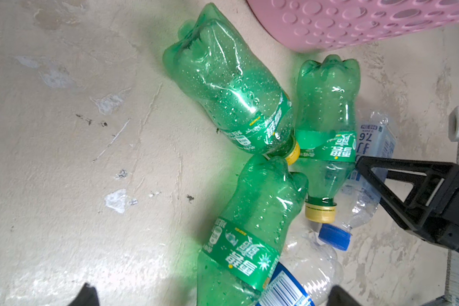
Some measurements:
Along its longest axis, how long is the label at (233, 247)?
Answer: about 0.056m
Compute the depth of the label at (233, 247) in camera coordinates.
Answer: about 0.199m
